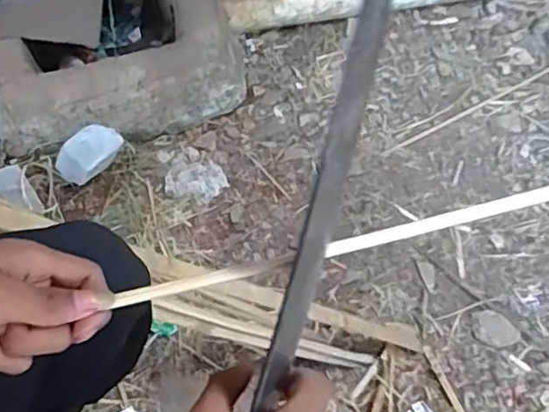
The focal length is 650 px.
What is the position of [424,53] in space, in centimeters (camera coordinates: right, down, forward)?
(32.4, -34.2, 161.6)

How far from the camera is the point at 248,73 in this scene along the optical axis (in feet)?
5.009

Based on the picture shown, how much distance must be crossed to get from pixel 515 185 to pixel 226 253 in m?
0.625

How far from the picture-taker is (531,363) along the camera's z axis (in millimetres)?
1337

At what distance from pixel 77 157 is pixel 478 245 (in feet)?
2.693

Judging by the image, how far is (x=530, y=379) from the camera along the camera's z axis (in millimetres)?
1324

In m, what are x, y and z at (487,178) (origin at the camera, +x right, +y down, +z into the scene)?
(0.431, -0.054, 1.501)

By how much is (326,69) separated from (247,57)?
179 mm

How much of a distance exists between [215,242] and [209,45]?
1.343 feet

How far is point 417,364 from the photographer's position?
1.286 metres

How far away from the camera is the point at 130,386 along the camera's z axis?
1163 mm

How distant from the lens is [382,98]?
1.532m

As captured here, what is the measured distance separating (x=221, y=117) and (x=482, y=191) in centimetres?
56.4

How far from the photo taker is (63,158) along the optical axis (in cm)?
124.7

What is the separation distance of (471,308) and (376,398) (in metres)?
0.268

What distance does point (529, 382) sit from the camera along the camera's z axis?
132.2cm

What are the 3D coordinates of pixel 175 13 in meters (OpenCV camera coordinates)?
(-0.228, -0.432, 1.492)

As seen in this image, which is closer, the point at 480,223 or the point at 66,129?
the point at 66,129

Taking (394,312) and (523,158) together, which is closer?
(394,312)

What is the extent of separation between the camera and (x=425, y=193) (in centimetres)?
146.6
